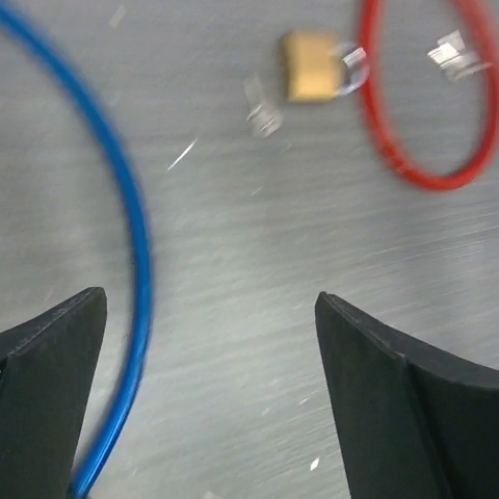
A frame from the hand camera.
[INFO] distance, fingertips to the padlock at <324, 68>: 0.24m
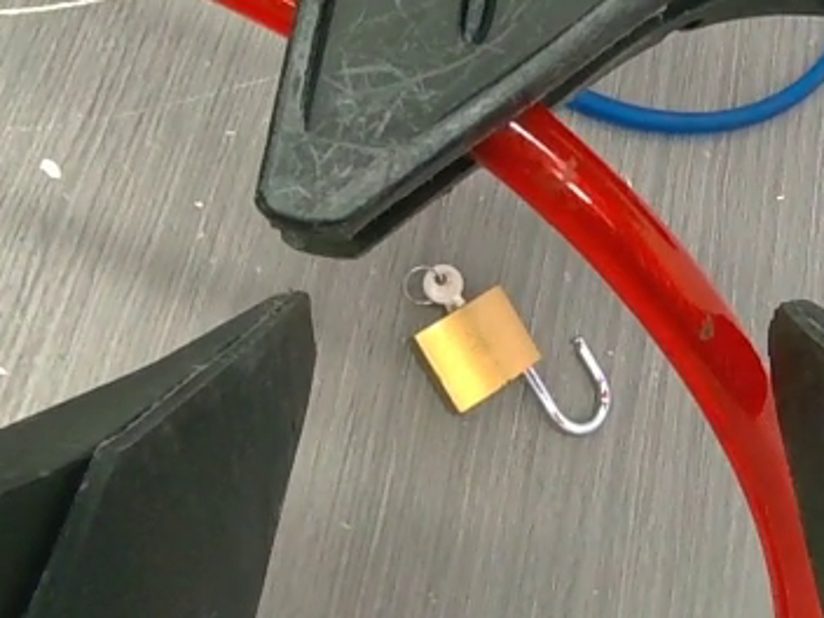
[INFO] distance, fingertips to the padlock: 0.26m
